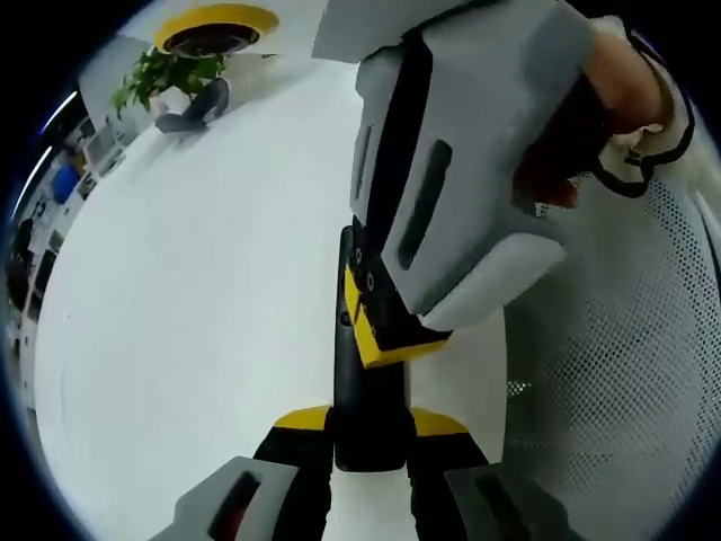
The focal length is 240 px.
Please identify which of point x=319, y=404 and point x=309, y=434 is nearest the camera. point x=309, y=434
Quick one: depth of point x=243, y=231? Answer in metres. around 0.179 m
Camera distance of point x=227, y=173? Answer in metres. around 0.217 m
Need depth of point x=179, y=387 from the camera. Answer in metres. around 0.124 m
Estimate the camera's range to point x=254, y=400. Answer in metres. around 0.126 m
